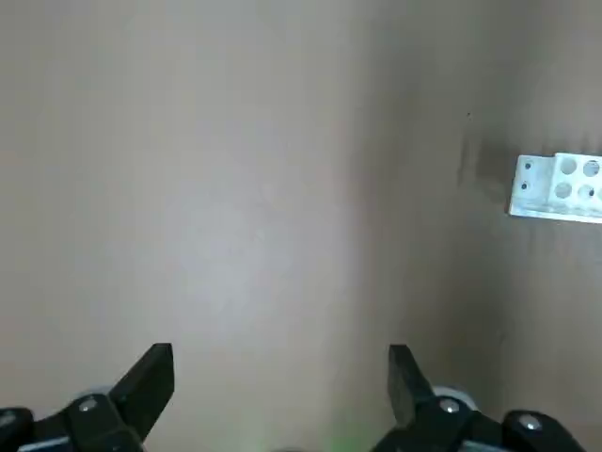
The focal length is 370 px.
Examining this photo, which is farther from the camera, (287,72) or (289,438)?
(289,438)

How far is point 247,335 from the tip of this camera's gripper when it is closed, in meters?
0.526

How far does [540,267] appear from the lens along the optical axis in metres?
0.630

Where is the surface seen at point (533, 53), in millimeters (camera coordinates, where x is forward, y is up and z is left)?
(571, 281, -365)

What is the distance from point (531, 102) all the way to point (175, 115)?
1.894ft

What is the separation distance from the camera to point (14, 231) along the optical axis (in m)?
0.627

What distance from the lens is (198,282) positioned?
64.0 centimetres

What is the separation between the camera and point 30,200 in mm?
618

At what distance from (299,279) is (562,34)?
0.571m

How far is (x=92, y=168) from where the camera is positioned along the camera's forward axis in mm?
608

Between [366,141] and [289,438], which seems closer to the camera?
[366,141]

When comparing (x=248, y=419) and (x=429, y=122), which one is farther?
(x=248, y=419)

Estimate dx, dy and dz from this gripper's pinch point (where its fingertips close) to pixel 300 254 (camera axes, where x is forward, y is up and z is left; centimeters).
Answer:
(47.4, 1.0, -0.5)

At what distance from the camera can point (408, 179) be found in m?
0.606

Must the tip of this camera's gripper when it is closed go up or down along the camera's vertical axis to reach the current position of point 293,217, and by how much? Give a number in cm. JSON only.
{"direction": "up", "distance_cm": 7.3}

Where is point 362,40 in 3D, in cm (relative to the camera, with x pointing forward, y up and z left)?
(57.1, 29.9, -9.4)

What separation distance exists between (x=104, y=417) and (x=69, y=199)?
2.095 ft

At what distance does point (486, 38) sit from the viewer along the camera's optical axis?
0.568 metres

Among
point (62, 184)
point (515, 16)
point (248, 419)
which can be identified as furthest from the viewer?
point (248, 419)

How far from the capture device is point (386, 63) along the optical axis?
0.576 m

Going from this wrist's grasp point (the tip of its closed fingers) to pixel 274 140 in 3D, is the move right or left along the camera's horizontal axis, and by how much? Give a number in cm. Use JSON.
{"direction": "left", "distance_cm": 3.8}

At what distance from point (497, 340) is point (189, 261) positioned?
56.6cm

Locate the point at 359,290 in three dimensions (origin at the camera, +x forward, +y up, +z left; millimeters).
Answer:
(640, -104, -100)

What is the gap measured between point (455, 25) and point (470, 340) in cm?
52.9

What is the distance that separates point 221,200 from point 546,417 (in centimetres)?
57.0

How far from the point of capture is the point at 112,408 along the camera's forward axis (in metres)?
0.096

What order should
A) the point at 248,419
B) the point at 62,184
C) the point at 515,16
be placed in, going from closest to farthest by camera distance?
the point at 515,16 → the point at 62,184 → the point at 248,419
